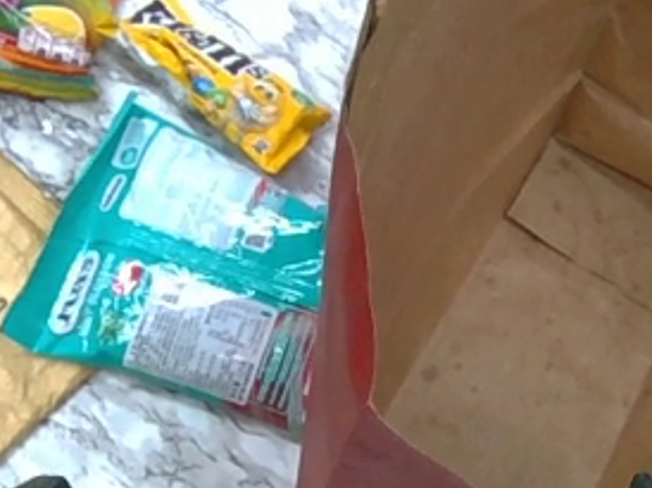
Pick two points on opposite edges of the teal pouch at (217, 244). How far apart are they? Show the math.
Real size ~ 11.1 cm
Edges: (150, 376), (255, 173)
Apparent size = sqrt((255 - 150)**2 + (376 - 173)**2) = 229 px
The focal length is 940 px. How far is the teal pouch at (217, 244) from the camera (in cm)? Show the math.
Distance = focal length * real size / apparent size = 940 * 11.1 / 229 = 45.6 cm
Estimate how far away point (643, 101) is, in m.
0.48
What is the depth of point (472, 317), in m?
0.49
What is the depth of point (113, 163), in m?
0.46
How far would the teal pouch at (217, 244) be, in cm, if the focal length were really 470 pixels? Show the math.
Distance = focal length * real size / apparent size = 470 * 11.1 / 229 = 22.8 cm
